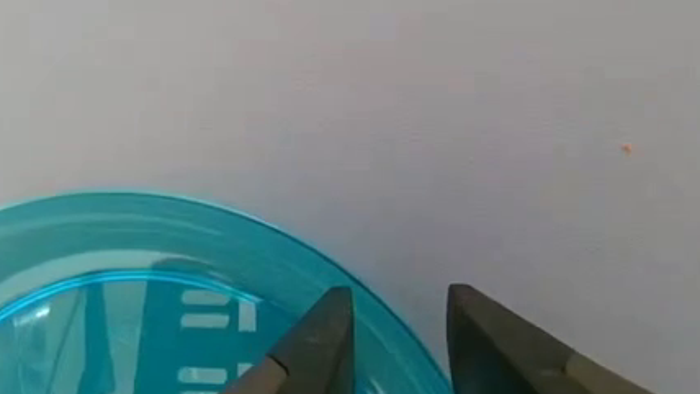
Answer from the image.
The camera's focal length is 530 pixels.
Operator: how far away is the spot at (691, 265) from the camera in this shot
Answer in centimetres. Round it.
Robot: 12
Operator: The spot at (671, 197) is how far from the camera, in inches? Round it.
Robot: 5
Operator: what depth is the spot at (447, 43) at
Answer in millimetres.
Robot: 123
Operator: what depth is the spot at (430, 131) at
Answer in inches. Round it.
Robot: 5
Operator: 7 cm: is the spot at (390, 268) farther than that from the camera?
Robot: yes
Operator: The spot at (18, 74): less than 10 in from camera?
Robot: yes
